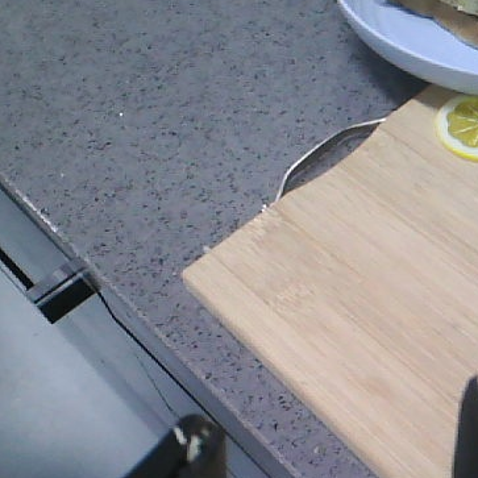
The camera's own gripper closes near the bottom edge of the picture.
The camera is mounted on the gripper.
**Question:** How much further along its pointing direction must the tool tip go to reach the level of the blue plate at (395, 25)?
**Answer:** 37.7 centimetres

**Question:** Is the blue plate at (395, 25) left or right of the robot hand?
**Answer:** right

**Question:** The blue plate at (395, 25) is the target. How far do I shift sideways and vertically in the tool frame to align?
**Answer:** right: 4.4 centimetres, up: 7.7 centimetres

